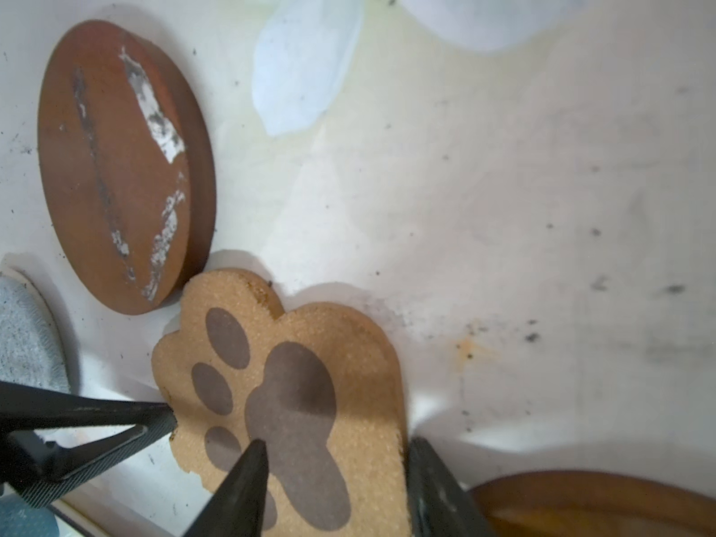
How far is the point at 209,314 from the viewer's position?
0.113 metres

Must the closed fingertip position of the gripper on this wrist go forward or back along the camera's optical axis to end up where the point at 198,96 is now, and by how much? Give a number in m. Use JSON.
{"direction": "forward", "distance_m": 0.017}

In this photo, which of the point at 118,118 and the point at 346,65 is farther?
the point at 118,118

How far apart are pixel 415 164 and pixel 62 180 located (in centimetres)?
16.5

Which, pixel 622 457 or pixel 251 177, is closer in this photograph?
pixel 622 457

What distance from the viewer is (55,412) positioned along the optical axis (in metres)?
0.115

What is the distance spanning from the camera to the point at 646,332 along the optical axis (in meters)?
0.070

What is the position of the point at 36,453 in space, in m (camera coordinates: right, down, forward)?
(-0.145, 0.078, 0.121)

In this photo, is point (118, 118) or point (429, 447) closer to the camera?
point (429, 447)

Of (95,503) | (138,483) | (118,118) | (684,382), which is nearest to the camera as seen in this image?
(684,382)

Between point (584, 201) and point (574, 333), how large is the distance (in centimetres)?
2.8

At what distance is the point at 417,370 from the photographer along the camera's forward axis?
90 mm

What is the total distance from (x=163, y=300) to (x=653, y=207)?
0.152 metres

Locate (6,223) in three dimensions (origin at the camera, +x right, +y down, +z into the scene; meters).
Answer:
(-0.242, -0.030, 0.191)

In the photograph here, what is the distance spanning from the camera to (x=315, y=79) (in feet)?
0.293

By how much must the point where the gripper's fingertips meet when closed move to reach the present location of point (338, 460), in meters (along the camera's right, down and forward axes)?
(0.001, 0.005, 0.007)

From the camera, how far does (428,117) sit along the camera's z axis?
0.079 meters

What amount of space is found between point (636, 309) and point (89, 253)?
0.200 m

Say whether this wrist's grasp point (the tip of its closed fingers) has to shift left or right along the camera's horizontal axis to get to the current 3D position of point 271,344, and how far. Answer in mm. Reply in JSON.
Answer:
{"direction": "left", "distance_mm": 23}

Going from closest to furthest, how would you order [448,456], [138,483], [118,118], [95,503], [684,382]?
[684,382]
[448,456]
[118,118]
[138,483]
[95,503]

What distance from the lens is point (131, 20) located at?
116mm

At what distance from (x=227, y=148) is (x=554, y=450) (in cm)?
13.1

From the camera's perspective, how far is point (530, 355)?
0.258ft

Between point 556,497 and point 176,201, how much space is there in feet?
0.466

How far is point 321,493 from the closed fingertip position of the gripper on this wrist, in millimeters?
24

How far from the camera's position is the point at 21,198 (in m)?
0.177

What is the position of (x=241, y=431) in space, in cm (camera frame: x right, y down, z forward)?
(-4.8, 6.3, 11.7)
